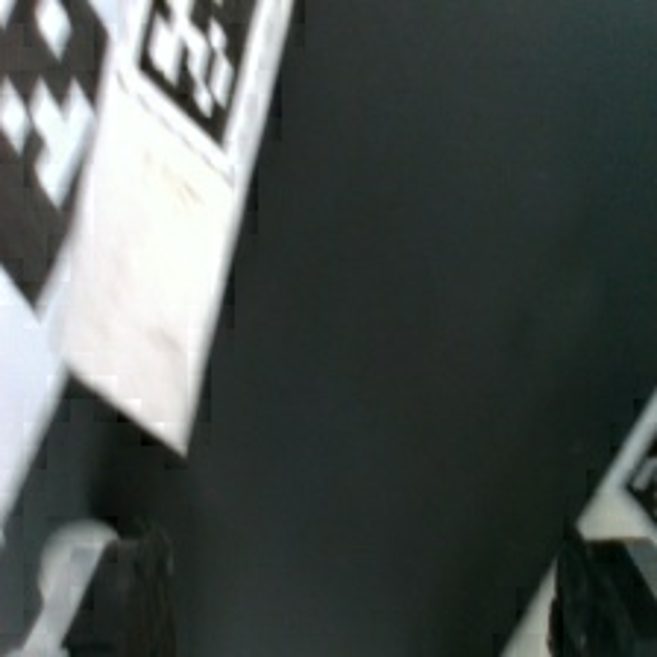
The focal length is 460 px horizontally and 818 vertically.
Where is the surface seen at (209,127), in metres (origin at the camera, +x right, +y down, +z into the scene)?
(-0.027, -0.024, 0.101)

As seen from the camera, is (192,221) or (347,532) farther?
(347,532)

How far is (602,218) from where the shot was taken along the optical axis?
0.145 meters

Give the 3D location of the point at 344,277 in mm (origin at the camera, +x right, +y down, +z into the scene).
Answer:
(4, -8, 141)

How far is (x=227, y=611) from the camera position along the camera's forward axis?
0.157 m

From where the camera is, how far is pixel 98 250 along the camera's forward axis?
4.06 inches

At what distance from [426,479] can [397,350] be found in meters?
0.028

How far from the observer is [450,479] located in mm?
156

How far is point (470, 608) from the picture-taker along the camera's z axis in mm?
165

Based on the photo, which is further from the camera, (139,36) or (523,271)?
(523,271)

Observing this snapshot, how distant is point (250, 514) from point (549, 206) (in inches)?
4.30

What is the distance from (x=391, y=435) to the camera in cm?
15.1

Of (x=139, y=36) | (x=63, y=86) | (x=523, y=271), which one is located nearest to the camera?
(x=139, y=36)

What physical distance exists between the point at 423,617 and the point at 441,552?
1.5 cm

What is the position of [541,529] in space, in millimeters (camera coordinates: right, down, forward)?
(72, 40, 162)

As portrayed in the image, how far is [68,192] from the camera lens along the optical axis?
0.129 meters

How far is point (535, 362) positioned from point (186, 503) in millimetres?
116

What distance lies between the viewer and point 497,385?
152mm

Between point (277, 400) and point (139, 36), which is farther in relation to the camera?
point (277, 400)

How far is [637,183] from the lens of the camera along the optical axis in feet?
0.472

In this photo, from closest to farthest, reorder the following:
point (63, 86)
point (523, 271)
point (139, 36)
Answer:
point (139, 36)
point (63, 86)
point (523, 271)

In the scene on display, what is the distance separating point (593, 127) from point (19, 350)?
17.4 centimetres

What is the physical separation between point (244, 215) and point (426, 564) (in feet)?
0.297
